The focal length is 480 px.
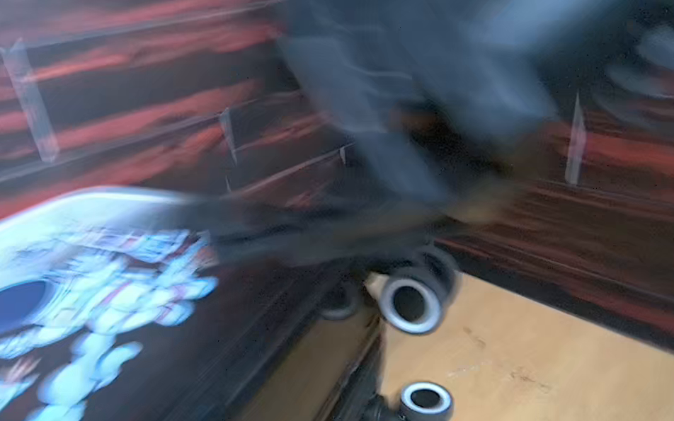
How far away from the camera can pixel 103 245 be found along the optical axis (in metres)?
0.335

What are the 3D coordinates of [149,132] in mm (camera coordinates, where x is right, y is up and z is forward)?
(-244, 91, 612)

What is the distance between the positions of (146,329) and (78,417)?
0.060 m

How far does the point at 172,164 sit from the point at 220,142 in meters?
0.083

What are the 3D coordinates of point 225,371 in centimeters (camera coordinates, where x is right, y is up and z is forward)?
(-5.5, -7.4, 22.1)

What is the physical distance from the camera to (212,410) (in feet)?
0.669

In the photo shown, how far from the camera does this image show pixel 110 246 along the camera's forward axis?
13.01 inches

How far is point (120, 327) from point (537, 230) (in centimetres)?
63.1

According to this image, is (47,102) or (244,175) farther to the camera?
(244,175)

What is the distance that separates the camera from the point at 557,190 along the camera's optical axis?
0.698 meters

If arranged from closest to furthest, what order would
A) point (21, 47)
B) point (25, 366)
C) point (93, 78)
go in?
point (25, 366)
point (21, 47)
point (93, 78)

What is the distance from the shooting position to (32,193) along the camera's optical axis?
20.33 inches

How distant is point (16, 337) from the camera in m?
0.239

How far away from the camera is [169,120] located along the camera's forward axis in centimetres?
62.9

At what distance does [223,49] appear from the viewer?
0.672 metres

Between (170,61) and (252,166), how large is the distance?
0.629 ft

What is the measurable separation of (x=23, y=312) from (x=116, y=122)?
363 millimetres

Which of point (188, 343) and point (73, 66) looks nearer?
point (188, 343)

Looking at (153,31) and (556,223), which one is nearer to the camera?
(153,31)

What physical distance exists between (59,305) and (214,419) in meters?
0.131

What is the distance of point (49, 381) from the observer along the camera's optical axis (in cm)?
21.1

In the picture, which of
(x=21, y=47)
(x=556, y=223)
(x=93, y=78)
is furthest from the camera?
(x=556, y=223)

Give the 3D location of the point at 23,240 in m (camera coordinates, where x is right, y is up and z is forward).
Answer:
(-0.256, -0.023, 0.364)
